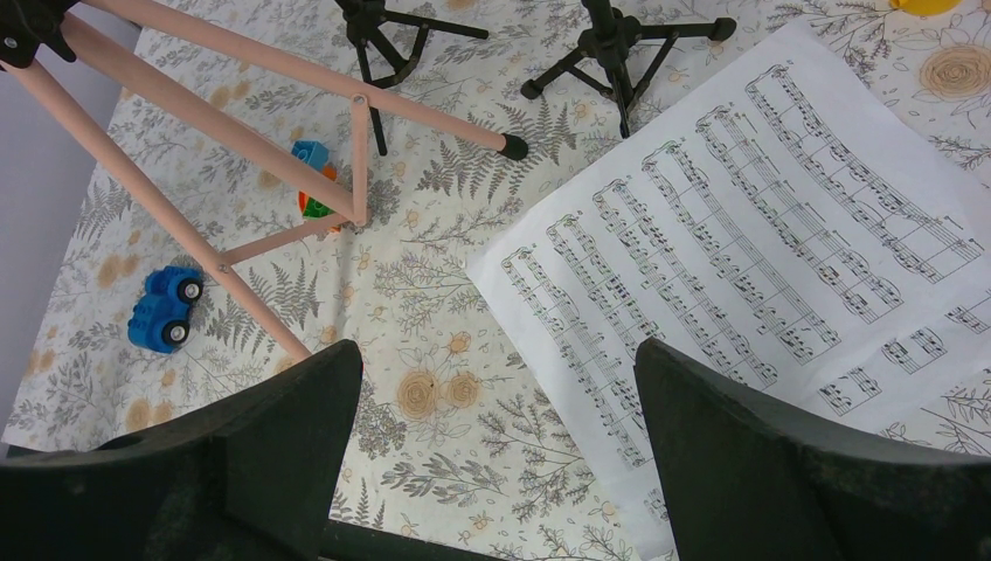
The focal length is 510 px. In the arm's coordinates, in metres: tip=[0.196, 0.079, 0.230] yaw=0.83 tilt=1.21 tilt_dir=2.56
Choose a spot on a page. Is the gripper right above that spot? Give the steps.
Page: at (762, 240)
Spot straight below the gripper: (634, 402)
Gap right in the picture ≈ 0.095 m
Gap up in the picture ≈ 0.105 m
Picture right, in the arm's axes = (cos(yaw), sin(yaw)) = (cos(0.83), sin(0.83)) = (0.675, 0.738)
Picture up, in the arm's axes = (-sin(yaw), cos(yaw)) = (-0.738, 0.675)
Move = gap right · picture right + gap up · picture up = 0.095 · (0.675, 0.738) + 0.105 · (-0.738, 0.675) = (-0.013, 0.141) m
New position = tip + move = (0.196, 0.079) + (-0.013, 0.141) = (0.183, 0.220) m
Distance to move = √((-0.013)² + 0.141²) = 0.142 m
Lined up (within 0.02 m)? 0.142 ≥ 0.02, so no
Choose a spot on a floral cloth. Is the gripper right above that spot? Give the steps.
Floral cloth: at (469, 478)
Spot straight below the gripper: (634, 402)
Gap right in the picture ≈ -0.128 m
Gap up in the picture ≈ -0.052 m
Picture right, in the arm's axes = (cos(yaw), sin(yaw)) = (cos(0.83), sin(0.83)) = (0.675, 0.738)
Picture up, in the arm's axes = (-sin(yaw), cos(yaw)) = (-0.738, 0.675)
Move = gap right · picture right + gap up · picture up = -0.128 · (0.675, 0.738) + (-0.052) · (-0.738, 0.675) = (-0.048, -0.130) m
New position = tip + move = (0.196, 0.079) + (-0.048, -0.130) = (0.148, -0.051) m
Distance to move = √((-0.048)² + (-0.130)²) = 0.139 m
Lined up (within 0.02 m)? 0.139 ≥ 0.02, so no
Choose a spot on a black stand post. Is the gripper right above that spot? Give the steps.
Black stand post: at (617, 32)
Spot straight below the gripper: (634, 402)
Gap right in the picture ≈ 0.024 m (measured in the arm's xy plane; from this camera angle, the point appears left of the landing spot)
Gap up in the picture ≈ 0.230 m
Picture right, in the arm's axes = (cos(yaw), sin(yaw)) = (cos(0.83), sin(0.83)) = (0.675, 0.738)
Picture up, in the arm's axes = (-sin(yaw), cos(yaw)) = (-0.738, 0.675)
Move = gap right · picture right + gap up · picture up = 0.024 · (0.675, 0.738) + 0.230 · (-0.738, 0.675) = (-0.154, 0.173) m
New position = tip + move = (0.196, 0.079) + (-0.154, 0.173) = (0.042, 0.252) m
Distance to move = √((-0.154)² + 0.173²) = 0.232 m
Lined up (within 0.02 m)? 0.232 ≥ 0.02, so no
